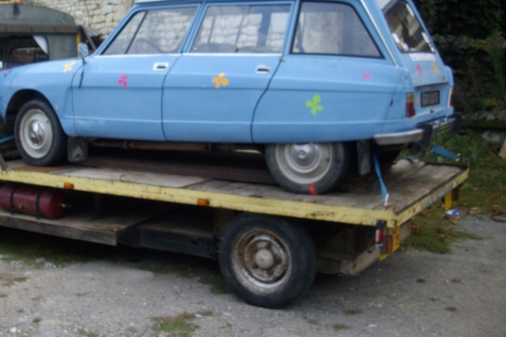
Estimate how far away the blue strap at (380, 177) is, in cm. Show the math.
Edge pixels: (374, 154), (387, 206)
True size ≈ 36.9 cm
Size in the image = √((387 - 374)² + (206 - 154)²) = 54 px
Focal length ≈ 700 px
Distance = focal length × true size / size in the image = 700 × 36.9 / 54 = 478.3 cm
